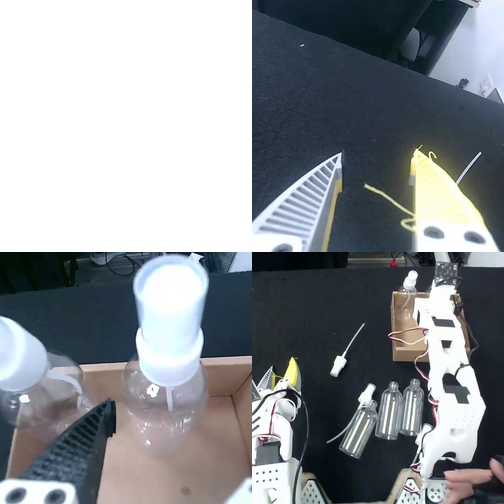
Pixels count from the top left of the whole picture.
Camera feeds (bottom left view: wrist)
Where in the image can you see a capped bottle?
(167,384)

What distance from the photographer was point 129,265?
1296 millimetres

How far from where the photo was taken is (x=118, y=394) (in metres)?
0.201

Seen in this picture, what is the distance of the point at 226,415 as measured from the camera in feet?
0.613

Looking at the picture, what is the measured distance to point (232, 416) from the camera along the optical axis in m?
0.186

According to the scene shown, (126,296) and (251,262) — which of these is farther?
(251,262)

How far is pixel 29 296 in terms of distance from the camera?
0.272 m

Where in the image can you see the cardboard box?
(251, 410)

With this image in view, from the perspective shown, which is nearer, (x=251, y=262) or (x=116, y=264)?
(x=251, y=262)

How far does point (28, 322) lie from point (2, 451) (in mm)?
131

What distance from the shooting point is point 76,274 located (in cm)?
130.1

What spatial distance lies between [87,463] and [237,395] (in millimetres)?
141

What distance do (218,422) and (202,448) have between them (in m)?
0.024

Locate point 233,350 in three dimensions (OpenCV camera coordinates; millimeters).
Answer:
(101, -25, 219)

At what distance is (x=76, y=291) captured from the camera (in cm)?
27.0

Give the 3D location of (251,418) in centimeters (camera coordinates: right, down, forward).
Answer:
(8.9, 2.9, 16.6)

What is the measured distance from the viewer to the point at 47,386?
0.354 feet

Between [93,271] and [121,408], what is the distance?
1.266 m

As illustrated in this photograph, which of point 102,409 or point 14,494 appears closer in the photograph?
point 14,494
